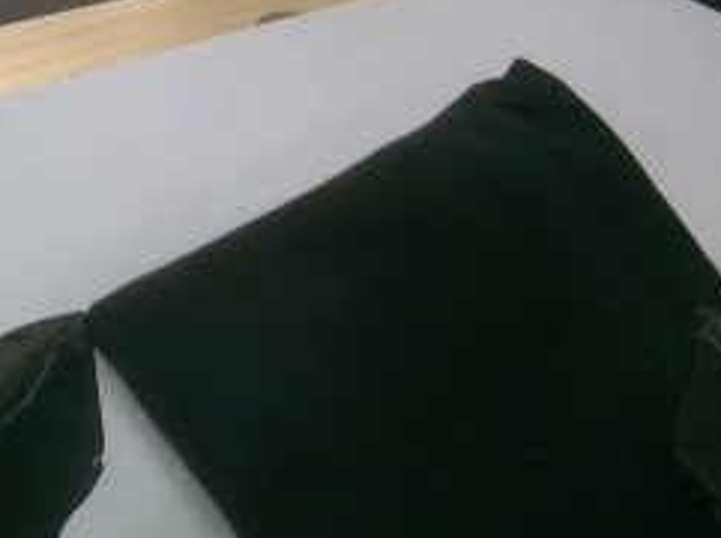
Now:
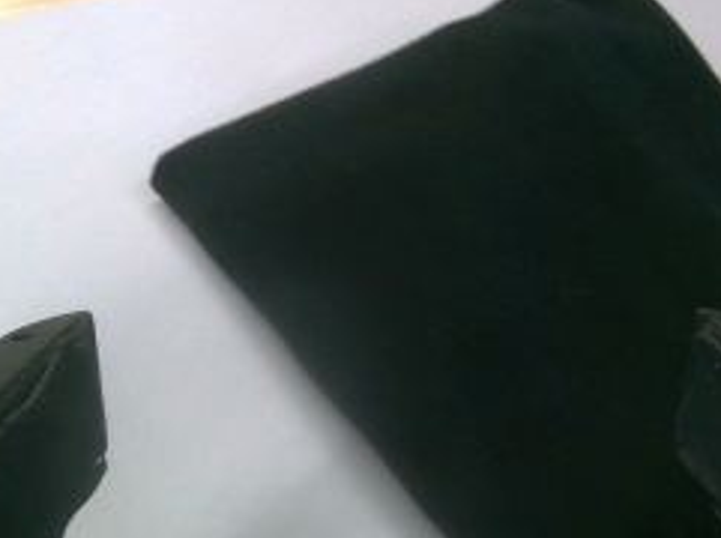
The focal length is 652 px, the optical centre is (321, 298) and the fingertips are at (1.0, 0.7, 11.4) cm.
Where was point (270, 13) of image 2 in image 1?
[211, 106]
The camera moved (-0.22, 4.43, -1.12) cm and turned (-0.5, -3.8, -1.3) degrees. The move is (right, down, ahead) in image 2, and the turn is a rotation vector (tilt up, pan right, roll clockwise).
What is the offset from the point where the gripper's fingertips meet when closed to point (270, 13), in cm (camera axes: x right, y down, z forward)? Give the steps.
Same point in image 1: (211, 106)
Lens distortion: small
Without the rotation = (211, 106) rotated by (0.5, 3.8, 1.3) degrees = (259, 100)
Shift in y = 100 - 13 = 87 px
Pixels from centre = 100 - 298 = -198 px
Depth = (focal length * move down - pixels from centre * move ahead) / shift = (652 * 4.43 - (-198) * (-1.12)) / 87 = (2888.36 - 221.76) / 87 = 2666.6 / 87 = 30.7 cm
Right of the camera = (x - centre x) * depth / focal length = (270 - 321) * 30.7 / 652 = -2.4 cm
Down from the camera = (y - centre y) * depth / focal length = (13 - 298) * 30.7 / 652 = -13.4 cm
Offset = (right, down, depth) - fingertips = (-2.4, -13.4, 30.7) - (1.0, 0.7, 11.4) = (-3.4, -14.1, 19.3) cm
Between the fingers? no
